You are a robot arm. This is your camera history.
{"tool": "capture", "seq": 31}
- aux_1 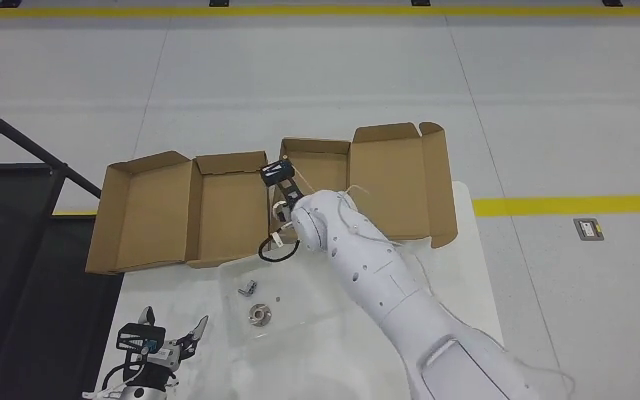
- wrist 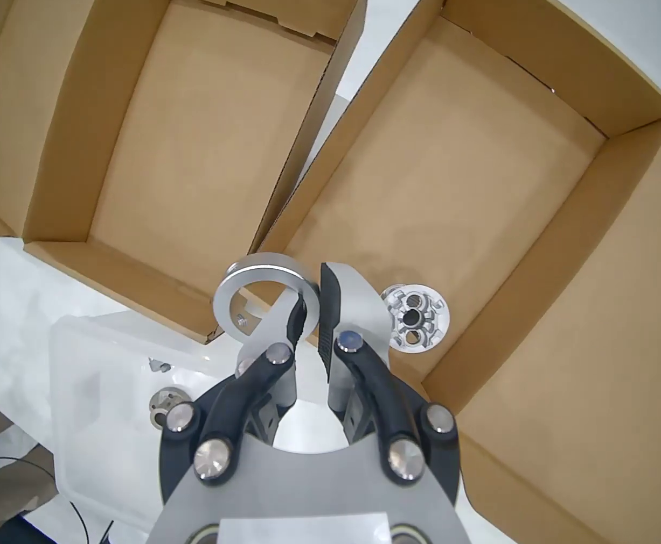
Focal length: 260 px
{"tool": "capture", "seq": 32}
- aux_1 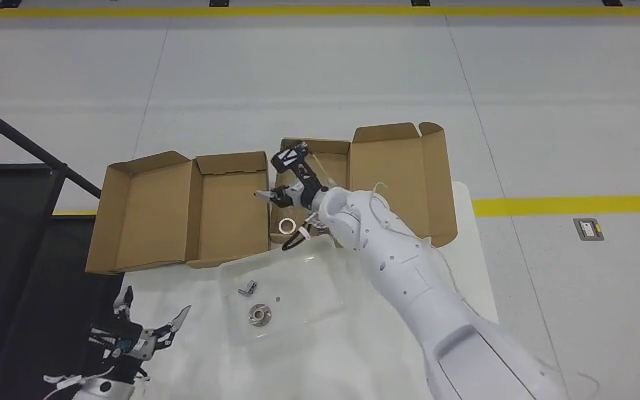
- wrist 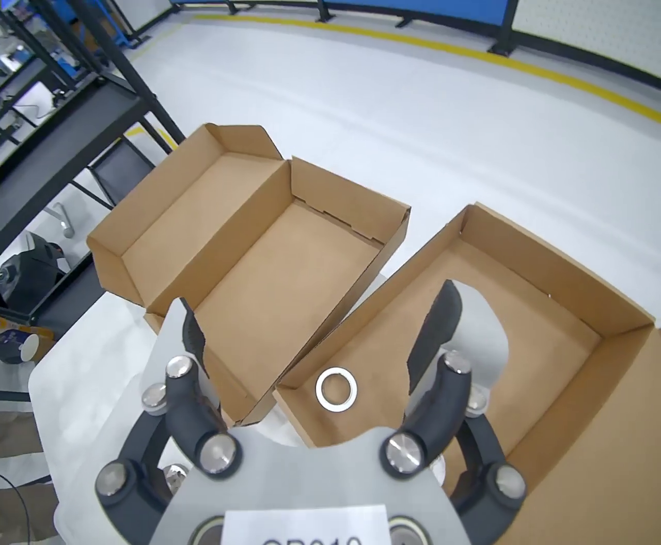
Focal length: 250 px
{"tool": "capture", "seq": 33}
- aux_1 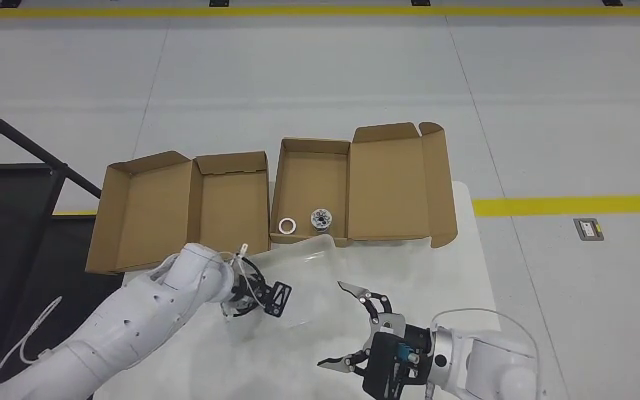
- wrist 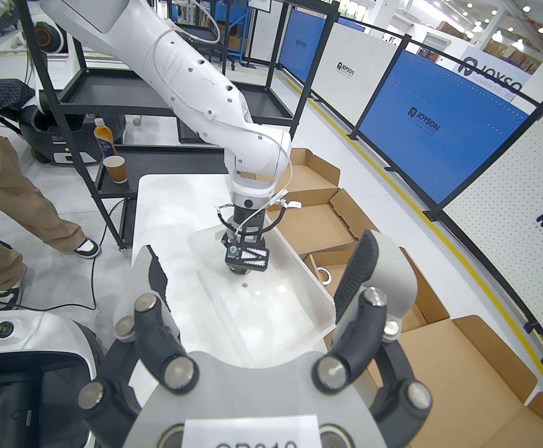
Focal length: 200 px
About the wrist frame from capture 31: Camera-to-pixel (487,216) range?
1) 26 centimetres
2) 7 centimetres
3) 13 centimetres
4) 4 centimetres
1)
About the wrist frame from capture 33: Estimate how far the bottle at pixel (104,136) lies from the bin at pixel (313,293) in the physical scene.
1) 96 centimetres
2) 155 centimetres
1)
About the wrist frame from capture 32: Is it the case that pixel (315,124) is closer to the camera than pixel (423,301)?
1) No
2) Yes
1)
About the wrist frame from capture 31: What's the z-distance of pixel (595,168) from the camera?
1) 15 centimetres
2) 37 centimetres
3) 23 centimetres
3)
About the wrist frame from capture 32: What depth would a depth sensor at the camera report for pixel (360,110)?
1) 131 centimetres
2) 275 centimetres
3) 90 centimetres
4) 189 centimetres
1)
